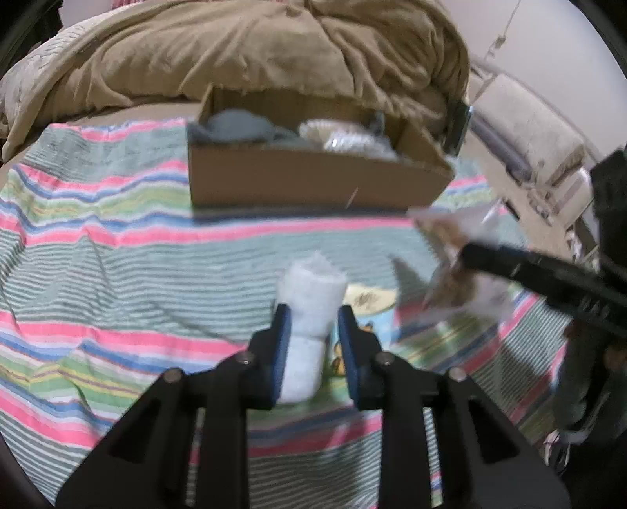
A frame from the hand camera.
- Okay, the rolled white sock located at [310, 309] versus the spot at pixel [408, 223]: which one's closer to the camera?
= rolled white sock located at [310, 309]
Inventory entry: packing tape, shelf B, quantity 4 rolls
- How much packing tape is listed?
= 4 rolls
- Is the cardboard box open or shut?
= Open
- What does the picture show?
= A black gripper reaches toward a white bundle on a striped cloth, with a cardboard box behind it and another gripper holding a clear bag at the right.
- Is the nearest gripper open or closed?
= The nearest gripper is open.
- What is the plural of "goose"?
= The plural of "goose" is "geese".
